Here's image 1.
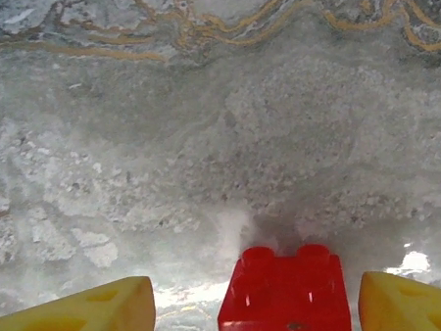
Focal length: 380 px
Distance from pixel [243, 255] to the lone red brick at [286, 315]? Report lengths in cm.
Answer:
2.9
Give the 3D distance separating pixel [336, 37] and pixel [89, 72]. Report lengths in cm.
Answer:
7.3
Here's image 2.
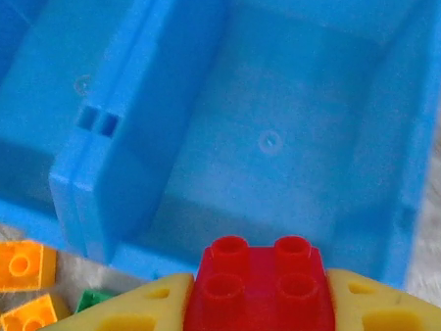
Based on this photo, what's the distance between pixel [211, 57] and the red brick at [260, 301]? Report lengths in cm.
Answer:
24.1
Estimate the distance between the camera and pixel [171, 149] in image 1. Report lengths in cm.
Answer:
11.8
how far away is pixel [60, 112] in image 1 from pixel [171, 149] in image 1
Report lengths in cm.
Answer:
3.7
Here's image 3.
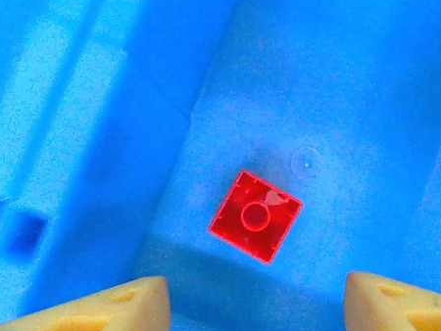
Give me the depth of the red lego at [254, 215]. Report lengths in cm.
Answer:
17.7
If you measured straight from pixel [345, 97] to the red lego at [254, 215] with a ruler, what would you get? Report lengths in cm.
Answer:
7.8
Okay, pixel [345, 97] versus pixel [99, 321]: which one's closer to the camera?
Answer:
pixel [99, 321]
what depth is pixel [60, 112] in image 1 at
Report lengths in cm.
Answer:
12.3
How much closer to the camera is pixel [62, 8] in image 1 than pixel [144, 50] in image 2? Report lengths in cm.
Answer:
7.7
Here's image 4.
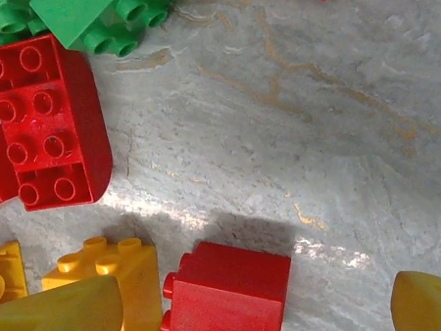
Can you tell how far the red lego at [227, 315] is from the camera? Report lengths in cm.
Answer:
13.2
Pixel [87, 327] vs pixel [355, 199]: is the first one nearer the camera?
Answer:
yep
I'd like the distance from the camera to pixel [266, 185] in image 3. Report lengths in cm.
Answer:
17.6
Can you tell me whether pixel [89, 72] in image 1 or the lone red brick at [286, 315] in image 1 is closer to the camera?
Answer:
lone red brick at [286, 315] in image 1
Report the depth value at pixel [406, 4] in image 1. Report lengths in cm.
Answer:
9.4
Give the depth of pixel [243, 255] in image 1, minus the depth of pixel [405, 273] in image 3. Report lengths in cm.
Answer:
-7.0
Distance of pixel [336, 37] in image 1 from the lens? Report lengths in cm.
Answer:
10.0
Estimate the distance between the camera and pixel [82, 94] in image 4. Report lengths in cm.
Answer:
15.1
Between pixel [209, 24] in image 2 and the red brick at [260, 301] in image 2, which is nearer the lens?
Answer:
red brick at [260, 301] in image 2
